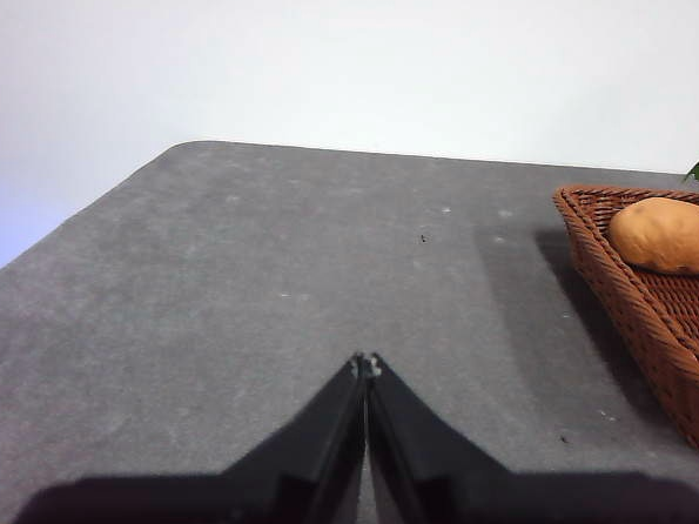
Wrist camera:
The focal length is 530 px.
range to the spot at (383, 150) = 74 cm
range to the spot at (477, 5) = 65 cm
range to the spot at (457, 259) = 48 cm
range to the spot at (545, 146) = 73 cm
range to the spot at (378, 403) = 10 cm
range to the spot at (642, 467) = 28 cm
